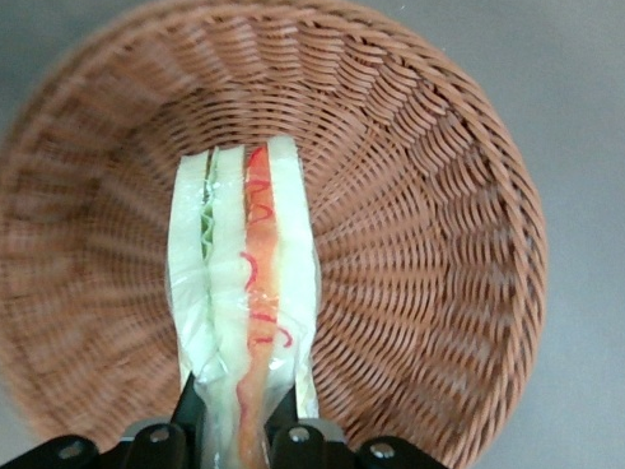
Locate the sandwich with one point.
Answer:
[243, 295]

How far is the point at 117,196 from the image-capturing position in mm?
284

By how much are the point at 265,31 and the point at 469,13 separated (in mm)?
122

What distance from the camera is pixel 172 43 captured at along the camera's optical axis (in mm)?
245

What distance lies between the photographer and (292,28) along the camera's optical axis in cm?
24.1

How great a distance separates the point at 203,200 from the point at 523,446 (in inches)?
10.55

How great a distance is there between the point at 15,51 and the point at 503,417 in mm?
343

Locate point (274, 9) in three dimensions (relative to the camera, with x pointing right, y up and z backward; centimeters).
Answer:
(-1.8, 10.6, -23.3)

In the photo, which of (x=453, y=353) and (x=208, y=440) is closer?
(x=208, y=440)

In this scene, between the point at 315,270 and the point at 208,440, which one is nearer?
the point at 208,440

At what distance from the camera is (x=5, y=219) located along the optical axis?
250mm

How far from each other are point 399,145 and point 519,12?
0.103 metres

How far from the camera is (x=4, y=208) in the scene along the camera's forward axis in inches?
9.74

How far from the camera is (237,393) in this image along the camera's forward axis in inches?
5.43

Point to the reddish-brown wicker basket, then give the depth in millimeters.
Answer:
[429,245], 283 millimeters

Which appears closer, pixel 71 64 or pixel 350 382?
pixel 71 64

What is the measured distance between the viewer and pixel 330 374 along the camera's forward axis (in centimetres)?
29.4

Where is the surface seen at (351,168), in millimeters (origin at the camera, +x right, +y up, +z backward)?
(22, 37, -281)

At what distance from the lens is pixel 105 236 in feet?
0.942
